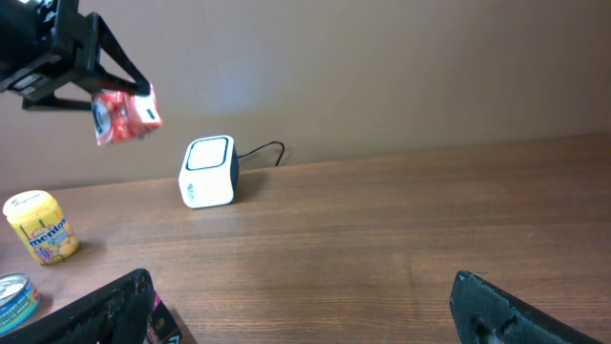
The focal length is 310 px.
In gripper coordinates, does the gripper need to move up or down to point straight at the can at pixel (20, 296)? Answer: Down.
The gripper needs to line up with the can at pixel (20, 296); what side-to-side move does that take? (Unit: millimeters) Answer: Left: 326 mm.
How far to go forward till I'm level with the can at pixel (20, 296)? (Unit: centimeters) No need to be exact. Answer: 19 cm.
